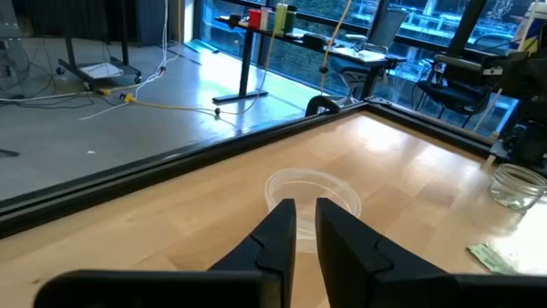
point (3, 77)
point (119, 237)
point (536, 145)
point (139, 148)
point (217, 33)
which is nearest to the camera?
point (119, 237)

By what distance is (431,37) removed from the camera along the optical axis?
308.9 centimetres

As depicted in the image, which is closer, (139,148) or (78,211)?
(78,211)

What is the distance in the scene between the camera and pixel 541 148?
0.583 meters

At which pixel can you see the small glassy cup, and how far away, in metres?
(519, 186), 0.466 metres

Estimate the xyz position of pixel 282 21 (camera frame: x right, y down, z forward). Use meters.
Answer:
(0.069, -1.058, 2.368)

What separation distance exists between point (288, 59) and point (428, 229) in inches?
145.69

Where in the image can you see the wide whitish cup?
(310, 189)

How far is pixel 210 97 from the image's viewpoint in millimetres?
3188

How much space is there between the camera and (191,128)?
2.512 meters

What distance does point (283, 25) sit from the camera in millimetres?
2377

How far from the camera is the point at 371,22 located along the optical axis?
3.253 m

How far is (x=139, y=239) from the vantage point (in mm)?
297

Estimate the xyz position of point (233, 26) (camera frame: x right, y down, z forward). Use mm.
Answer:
(-352, -1129, 2631)

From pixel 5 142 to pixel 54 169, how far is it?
0.473 metres

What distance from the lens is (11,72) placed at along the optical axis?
9.012ft

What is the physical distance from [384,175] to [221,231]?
0.309 m

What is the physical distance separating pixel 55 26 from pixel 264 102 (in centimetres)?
244.3

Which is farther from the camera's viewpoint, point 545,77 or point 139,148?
point 139,148
